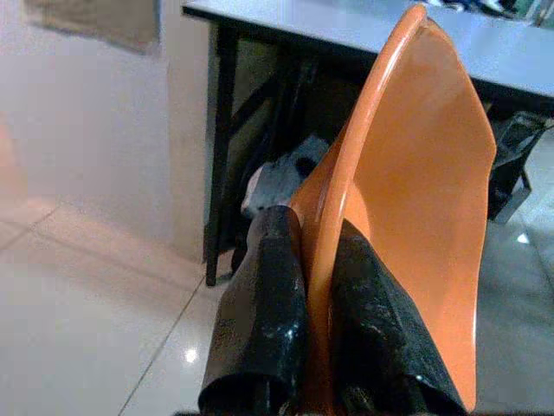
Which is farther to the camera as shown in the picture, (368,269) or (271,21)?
(271,21)

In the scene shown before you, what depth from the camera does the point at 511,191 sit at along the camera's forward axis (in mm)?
1195

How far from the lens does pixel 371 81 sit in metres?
0.073

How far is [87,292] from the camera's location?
2.835 feet

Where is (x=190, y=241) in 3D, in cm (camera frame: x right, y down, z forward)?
(-23.4, 10.0, 94.3)

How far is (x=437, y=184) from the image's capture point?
171mm

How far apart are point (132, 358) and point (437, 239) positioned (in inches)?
30.83

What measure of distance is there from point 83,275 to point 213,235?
37.1cm

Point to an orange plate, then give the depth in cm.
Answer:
(415, 198), 17.2 cm

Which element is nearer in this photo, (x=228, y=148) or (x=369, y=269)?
(x=369, y=269)

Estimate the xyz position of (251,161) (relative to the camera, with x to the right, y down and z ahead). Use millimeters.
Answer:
(-66, -109, 902)

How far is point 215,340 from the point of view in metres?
0.060

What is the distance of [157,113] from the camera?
2.437 ft

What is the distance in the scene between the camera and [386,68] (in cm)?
7.4

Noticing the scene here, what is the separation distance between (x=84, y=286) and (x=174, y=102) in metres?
0.522

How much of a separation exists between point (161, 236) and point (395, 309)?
0.976m

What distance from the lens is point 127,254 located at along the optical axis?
38.17 inches

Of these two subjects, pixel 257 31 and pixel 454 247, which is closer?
pixel 454 247
